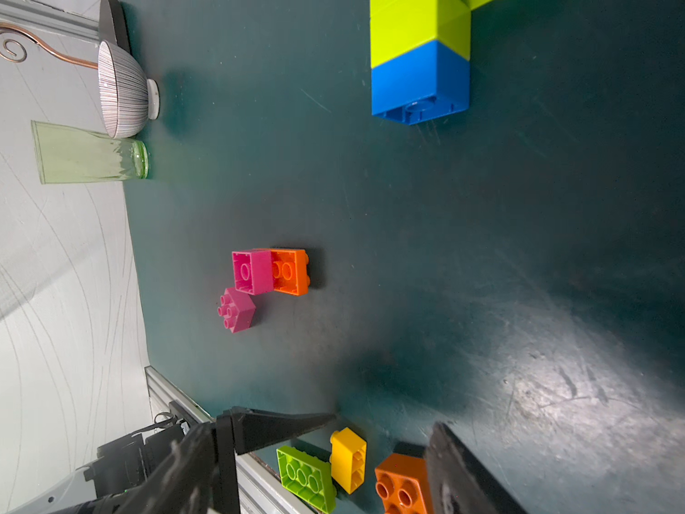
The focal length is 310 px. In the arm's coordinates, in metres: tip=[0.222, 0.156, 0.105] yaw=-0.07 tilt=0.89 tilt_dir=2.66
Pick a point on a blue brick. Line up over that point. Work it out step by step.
Blue brick: pixel (422, 82)
Spot straight below the gripper: (459, 353)
Gap right in the image ≈ -0.008 m
Gap up in the image ≈ 0.116 m
Image right, in the arm's axes = (cos(yaw), sin(yaw)) = (cos(-0.07), sin(-0.07)) = (0.998, -0.070)
Image up, in the arm's axes = (-sin(yaw), cos(yaw)) = (0.070, 0.998)
Move = gap right × image right + gap up × image up = -0.008 × (0.998, -0.070) + 0.116 × (0.070, 0.998) = (0.000, 0.116) m
Target = tip + move = (0.222, 0.156) + (0.000, 0.116) = (0.222, 0.272) m
Distance to move = √(0.000² + 0.116²) = 0.116 m
Lined up already (within 0.02 m)? 0.116 ≥ 0.02, so no
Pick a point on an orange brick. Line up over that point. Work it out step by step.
Orange brick: pixel (401, 474)
Spot straight below the gripper: (459, 353)
Gap right in the image ≈ -0.020 m
Gap up in the image ≈ -0.070 m
Image right, in the arm's axes = (cos(yaw), sin(yaw)) = (cos(-0.07), sin(-0.07)) = (0.998, -0.070)
Image up, in the arm's axes = (-sin(yaw), cos(yaw)) = (0.070, 0.998)
Move = gap right × image right + gap up × image up = -0.020 × (0.998, -0.070) + (-0.070) × (0.070, 0.998) = (-0.025, -0.068) m
Target = tip + move = (0.222, 0.156) + (-0.025, -0.068) = (0.197, 0.088) m
Distance to move = √((-0.025)² + (-0.068)²) = 0.072 m
Lined up already (within 0.02 m)? 0.072 ≥ 0.02, so no
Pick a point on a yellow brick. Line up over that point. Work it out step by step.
Yellow brick: pixel (407, 23)
Spot straight below the gripper: (459, 353)
Gap right in the image ≈ -0.016 m
Gap up in the image ≈ 0.139 m
Image right, in the arm's axes = (cos(yaw), sin(yaw)) = (cos(-0.07), sin(-0.07)) = (0.998, -0.070)
Image up, in the arm's axes = (-sin(yaw), cos(yaw)) = (0.070, 0.998)
Move = gap right × image right + gap up × image up = -0.016 × (0.998, -0.070) + 0.139 × (0.070, 0.998) = (-0.006, 0.140) m
Target = tip + move = (0.222, 0.156) + (-0.006, 0.140) = (0.216, 0.296) m
Distance to move = √((-0.006)² + 0.140²) = 0.140 m
Lined up already (within 0.02 m)? 0.140 ≥ 0.02, so no
